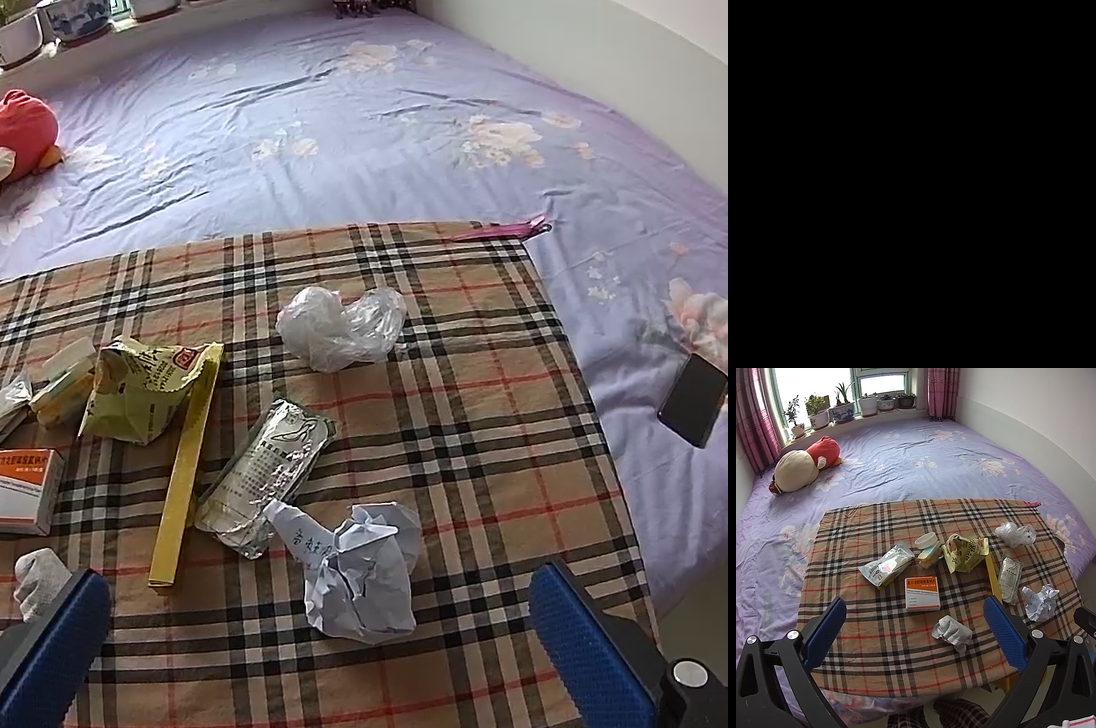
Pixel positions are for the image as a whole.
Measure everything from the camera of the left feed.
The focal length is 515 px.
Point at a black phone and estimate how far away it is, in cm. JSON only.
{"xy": [693, 399], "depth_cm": 56.4}
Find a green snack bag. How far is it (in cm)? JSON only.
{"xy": [145, 388], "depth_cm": 26.8}
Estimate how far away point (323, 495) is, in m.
0.27
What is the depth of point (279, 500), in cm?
26.0
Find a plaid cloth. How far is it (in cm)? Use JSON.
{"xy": [491, 460], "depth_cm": 27.1}
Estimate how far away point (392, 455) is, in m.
0.28
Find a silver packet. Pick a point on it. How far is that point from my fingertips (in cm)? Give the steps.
Where the fingertips would meet: at (326, 565), depth ≈ 12.9 cm
Silver packet: at (266, 476), depth ≈ 26.8 cm
Forward = object depth − fingertip depth = 26.8 − 12.9 = 13.9 cm
Right of the fingertips ≈ -3.1 cm
Down from the fingertips ≈ -0.9 cm
Distance = √(forward² + right² + down²) = √(13.9² + (-3.1)² + (-0.9)²) = 14.3 cm
